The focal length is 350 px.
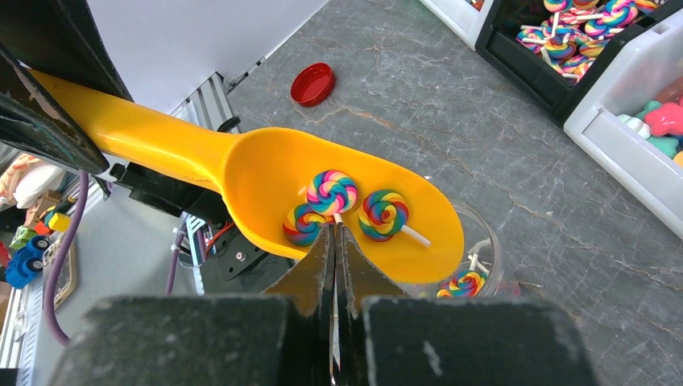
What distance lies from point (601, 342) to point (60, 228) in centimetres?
83.1

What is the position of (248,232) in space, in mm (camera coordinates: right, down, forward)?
(-39, 16, 148)

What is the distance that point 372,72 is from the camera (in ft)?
1.404

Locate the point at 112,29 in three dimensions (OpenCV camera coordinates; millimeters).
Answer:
(-349, -253, 529)

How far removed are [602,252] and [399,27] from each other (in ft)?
1.106

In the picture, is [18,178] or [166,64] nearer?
[166,64]

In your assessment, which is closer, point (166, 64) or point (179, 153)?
point (179, 153)

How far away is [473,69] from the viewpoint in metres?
0.354

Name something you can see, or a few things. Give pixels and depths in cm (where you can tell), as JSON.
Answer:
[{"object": "black bin", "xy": [523, 72], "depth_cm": 28.6}, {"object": "clear round jar", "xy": [493, 249]}, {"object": "candies", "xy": [332, 191], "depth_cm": 17.5}]

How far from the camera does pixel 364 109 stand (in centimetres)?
40.8

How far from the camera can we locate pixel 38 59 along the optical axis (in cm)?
14.1

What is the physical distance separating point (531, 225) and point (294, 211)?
193mm

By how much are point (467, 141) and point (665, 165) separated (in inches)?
5.71

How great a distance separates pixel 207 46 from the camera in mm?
604

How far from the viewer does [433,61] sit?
0.386 m

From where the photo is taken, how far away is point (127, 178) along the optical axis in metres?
0.311

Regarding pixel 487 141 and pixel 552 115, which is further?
pixel 487 141

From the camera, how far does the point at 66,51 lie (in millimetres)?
133
